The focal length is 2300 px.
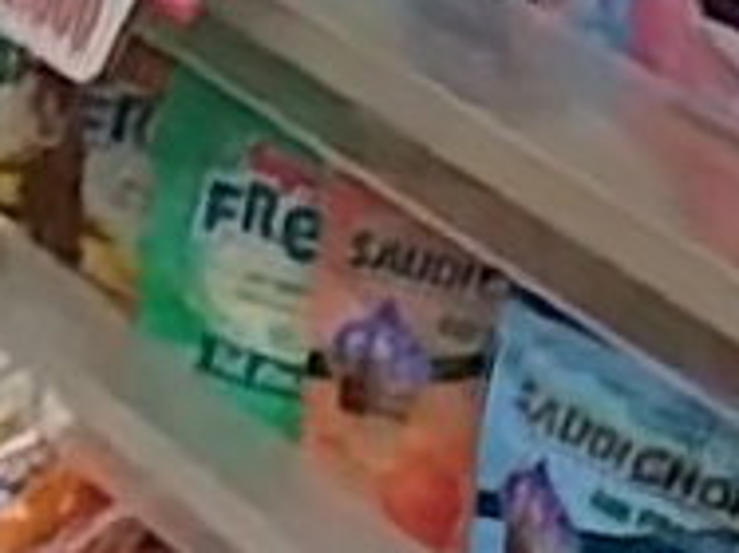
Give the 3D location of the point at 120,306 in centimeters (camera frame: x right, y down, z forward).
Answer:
(-9.2, 1.1, 87.8)

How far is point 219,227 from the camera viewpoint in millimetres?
836

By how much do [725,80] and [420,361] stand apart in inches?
9.09

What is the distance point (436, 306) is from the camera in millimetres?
765

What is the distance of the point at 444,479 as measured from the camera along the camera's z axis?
77.0cm

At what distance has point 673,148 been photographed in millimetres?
587

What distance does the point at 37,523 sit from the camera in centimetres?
113.2

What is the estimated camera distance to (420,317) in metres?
0.77

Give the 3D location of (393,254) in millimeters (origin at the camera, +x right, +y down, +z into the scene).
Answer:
(8, -7, 777)

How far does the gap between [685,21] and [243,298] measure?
29.6 centimetres

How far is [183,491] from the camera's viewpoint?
87.1 cm

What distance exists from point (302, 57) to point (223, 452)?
183mm

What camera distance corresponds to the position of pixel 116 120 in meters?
0.86

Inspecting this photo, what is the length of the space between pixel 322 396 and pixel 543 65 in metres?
0.21

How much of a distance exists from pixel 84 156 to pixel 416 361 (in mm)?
179

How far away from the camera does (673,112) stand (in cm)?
58.4

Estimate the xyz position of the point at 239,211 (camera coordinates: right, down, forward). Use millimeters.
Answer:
(-46, -23, 835)
